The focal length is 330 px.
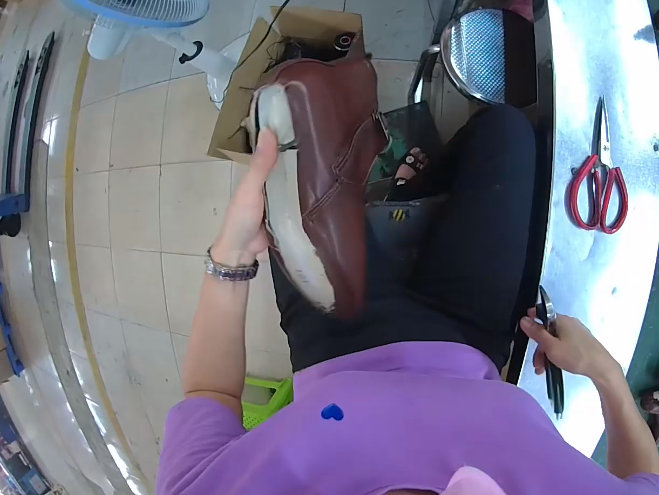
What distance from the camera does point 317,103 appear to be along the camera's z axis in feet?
0.794

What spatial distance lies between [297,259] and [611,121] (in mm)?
470

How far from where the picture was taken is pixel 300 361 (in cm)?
45.9

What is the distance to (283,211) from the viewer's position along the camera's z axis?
0.284 meters

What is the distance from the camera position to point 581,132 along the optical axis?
34.2cm

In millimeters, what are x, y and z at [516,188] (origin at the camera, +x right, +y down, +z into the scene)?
(258, -85, 405)

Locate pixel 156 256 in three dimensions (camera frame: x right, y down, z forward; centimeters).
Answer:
(-81.5, 3.6, 140.0)

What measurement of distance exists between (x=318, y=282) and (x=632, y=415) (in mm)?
375

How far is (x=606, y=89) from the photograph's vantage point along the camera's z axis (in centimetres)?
31.6

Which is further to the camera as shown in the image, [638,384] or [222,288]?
[638,384]

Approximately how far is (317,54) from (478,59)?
1.761 feet

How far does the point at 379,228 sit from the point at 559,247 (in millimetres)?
278

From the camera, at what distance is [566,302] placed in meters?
0.382

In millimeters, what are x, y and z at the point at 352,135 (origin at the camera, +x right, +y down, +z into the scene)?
(18, -98, 280)

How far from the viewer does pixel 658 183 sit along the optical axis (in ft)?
1.027

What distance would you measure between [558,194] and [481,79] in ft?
1.244

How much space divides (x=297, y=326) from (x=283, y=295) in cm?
5.5

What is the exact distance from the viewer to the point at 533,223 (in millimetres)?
395

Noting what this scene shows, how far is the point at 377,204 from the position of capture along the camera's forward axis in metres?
0.528
